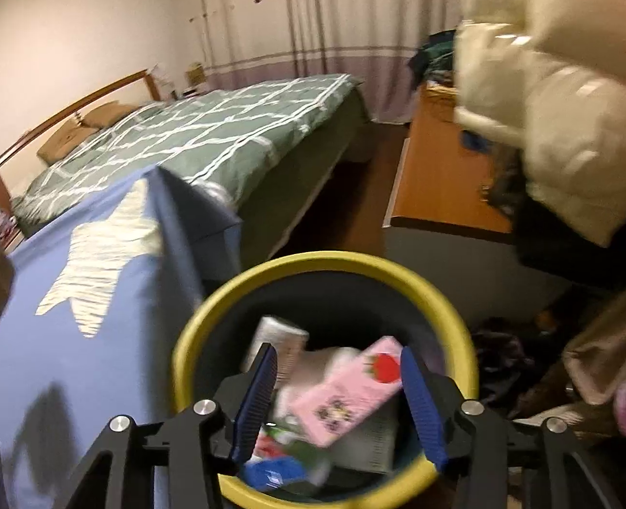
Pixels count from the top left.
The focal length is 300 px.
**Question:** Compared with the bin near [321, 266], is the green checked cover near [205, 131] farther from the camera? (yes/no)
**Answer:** Yes.

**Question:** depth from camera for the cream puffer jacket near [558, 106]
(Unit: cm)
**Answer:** Maybe 13.3 cm.

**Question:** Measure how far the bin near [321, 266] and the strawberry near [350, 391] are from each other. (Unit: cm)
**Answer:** Around 11.8 cm, point to point.

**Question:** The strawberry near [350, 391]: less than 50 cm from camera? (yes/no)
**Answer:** Yes.

